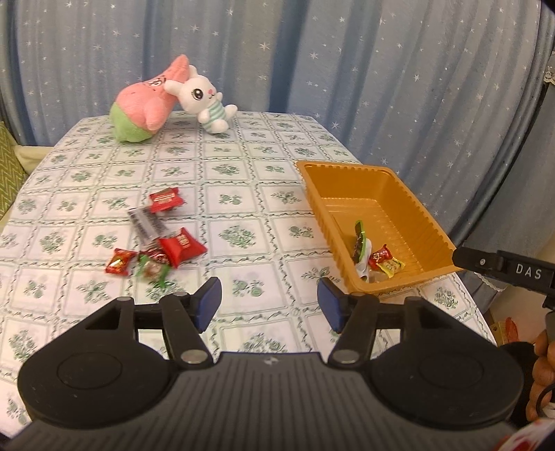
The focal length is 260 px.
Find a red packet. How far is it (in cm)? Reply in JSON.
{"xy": [180, 248], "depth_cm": 31.0}
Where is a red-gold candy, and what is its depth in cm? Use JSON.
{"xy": [122, 257], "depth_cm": 29.4}
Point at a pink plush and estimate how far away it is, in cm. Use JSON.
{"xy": [143, 105], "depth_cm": 47.7}
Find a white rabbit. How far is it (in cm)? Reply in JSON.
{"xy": [197, 94], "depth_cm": 53.6}
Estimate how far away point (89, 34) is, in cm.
59.6
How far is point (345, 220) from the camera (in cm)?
44.9
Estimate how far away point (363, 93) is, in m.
0.835
